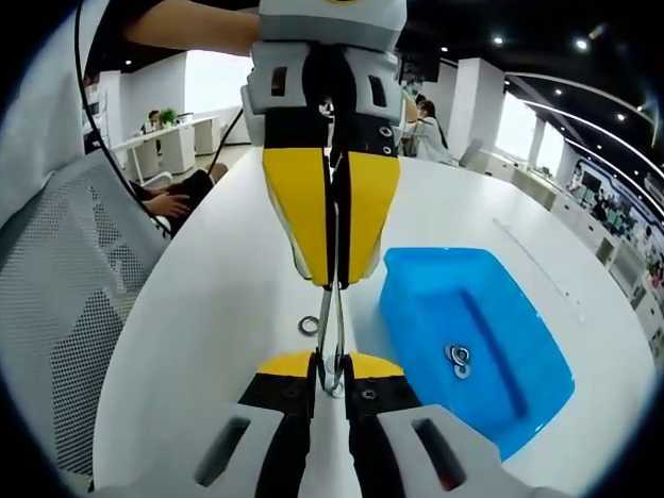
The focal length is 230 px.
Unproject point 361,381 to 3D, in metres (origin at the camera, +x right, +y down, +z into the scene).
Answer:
(0.011, 0.052, 0.076)

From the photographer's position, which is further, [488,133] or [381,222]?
[488,133]

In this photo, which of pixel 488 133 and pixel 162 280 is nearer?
pixel 162 280

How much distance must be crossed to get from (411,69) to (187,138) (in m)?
3.036

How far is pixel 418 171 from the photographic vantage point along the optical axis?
0.597 m

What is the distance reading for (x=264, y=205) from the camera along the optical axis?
1.078 feet

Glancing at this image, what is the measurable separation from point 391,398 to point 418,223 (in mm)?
300

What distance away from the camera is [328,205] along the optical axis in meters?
0.074

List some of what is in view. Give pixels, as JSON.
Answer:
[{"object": "tweezers", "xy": [331, 331]}]

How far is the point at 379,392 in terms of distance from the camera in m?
0.069

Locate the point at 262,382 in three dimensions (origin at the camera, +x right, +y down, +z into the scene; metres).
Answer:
(-0.026, 0.050, 0.071)

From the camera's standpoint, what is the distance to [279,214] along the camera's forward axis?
0.244 feet

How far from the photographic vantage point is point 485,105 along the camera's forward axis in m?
2.721

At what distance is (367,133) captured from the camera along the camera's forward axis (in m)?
0.081

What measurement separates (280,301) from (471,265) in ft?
0.614

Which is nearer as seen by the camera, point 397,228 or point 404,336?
point 404,336

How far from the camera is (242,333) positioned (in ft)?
0.514

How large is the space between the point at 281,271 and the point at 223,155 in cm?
384.2
